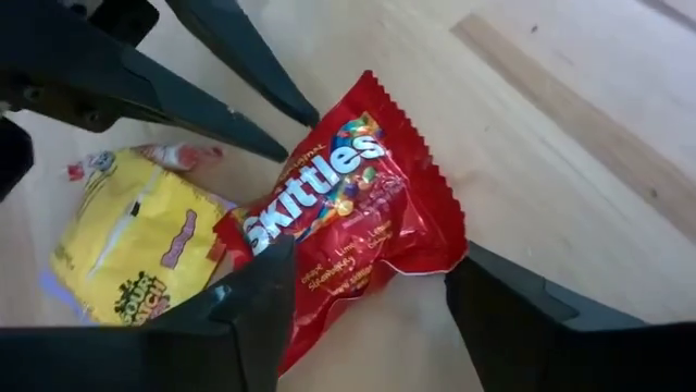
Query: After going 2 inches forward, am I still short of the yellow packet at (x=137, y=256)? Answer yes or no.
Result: no
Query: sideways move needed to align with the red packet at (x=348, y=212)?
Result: left: 0.4 inches
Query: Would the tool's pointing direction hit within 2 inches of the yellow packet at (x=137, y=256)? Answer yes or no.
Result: no
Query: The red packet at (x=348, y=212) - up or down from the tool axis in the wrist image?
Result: up
